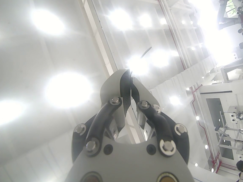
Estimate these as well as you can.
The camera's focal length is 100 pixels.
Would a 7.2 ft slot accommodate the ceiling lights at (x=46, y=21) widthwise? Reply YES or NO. YES
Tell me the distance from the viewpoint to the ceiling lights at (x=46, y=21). about 13.9 ft
